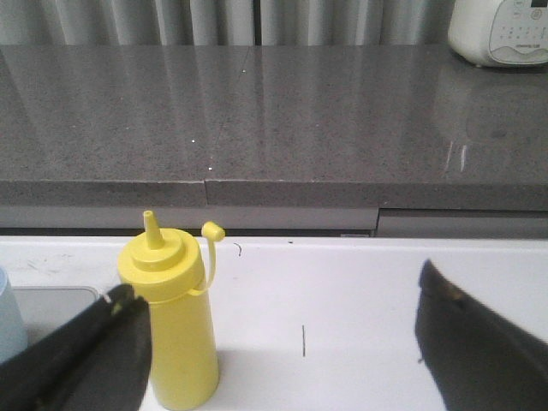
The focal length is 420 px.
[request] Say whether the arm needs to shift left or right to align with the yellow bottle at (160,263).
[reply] left
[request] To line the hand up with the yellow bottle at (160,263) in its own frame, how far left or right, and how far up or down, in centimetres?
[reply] 8.1 left and 7.6 down
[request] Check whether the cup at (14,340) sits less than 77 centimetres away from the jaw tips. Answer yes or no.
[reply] Yes
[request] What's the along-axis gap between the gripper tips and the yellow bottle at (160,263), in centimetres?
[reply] 16.0
